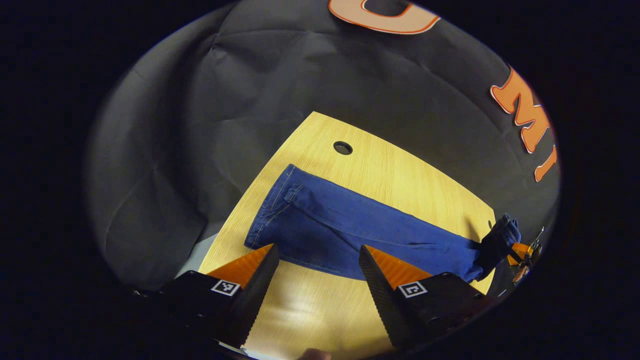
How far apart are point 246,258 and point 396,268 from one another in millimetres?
122

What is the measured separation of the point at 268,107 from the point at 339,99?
0.283m

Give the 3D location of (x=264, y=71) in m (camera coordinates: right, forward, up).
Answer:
(-0.193, 0.404, 0.442)

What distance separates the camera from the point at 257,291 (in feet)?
0.260

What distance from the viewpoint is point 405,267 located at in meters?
0.095

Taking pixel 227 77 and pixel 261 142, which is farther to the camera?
pixel 261 142

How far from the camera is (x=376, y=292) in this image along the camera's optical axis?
0.281 ft

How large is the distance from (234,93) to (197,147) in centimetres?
30.9

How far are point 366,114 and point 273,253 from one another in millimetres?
507

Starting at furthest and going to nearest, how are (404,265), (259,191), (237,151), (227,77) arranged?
1. (237,151)
2. (227,77)
3. (259,191)
4. (404,265)

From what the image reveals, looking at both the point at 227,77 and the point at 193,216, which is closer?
the point at 227,77

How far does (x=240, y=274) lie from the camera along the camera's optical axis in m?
0.085

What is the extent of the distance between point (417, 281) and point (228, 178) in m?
0.858

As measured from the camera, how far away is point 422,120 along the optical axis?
389mm

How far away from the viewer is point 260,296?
0.271 feet

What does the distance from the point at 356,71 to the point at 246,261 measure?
516 millimetres

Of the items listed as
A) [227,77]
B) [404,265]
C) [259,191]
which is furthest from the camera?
[227,77]

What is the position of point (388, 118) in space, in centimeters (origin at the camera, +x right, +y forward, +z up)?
(22.2, 44.0, 23.6)

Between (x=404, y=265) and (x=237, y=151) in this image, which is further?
(x=237, y=151)

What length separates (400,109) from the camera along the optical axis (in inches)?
15.48

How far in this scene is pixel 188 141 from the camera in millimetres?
484

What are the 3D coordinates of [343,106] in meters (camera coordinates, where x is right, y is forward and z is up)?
(0.078, 0.467, 0.287)

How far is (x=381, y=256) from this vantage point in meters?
0.119
